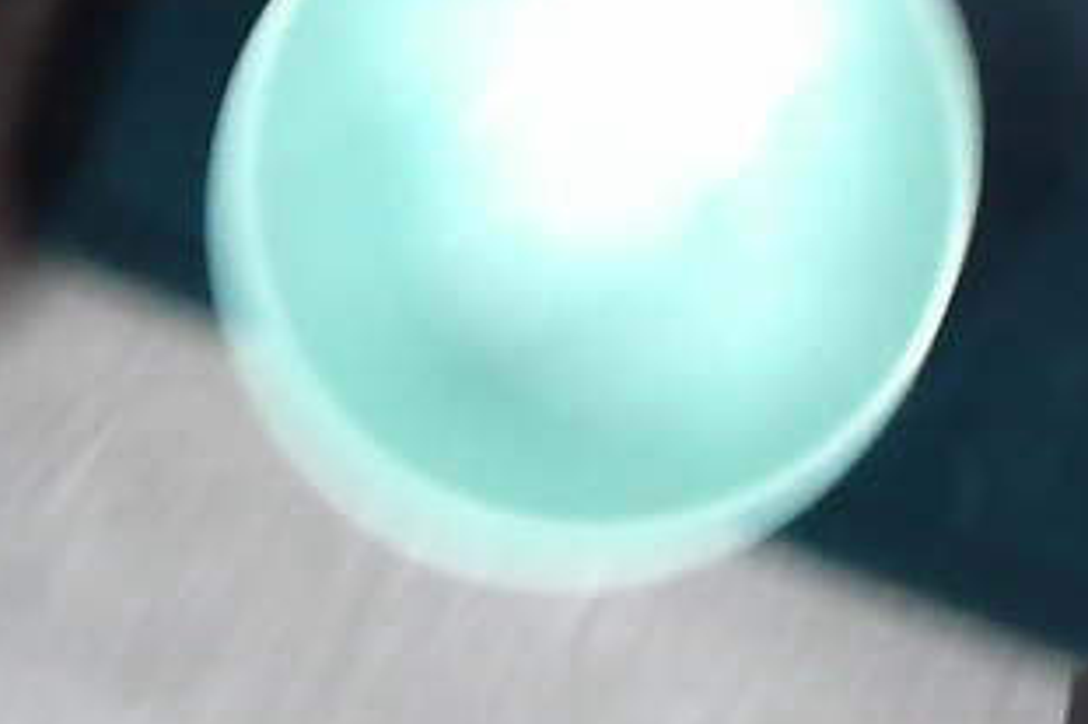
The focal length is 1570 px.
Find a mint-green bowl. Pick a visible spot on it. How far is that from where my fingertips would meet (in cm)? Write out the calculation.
Where the fingertips would meet: at (499, 720), depth ≈ 12.3 cm
Mint-green bowl: at (592, 169), depth ≈ 30.3 cm
Forward = object depth − fingertip depth = 30.3 − 12.3 = 18.0 cm
Right of the fingertips ≈ 2.0 cm
Down from the fingertips ≈ -6.3 cm
Distance = √(forward² + right² + down²) = √(18.0² + 2.0² + (-6.3)²) = 19.2 cm
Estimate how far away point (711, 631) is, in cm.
29.7
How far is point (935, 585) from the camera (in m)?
0.284
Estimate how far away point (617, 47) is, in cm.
29.5
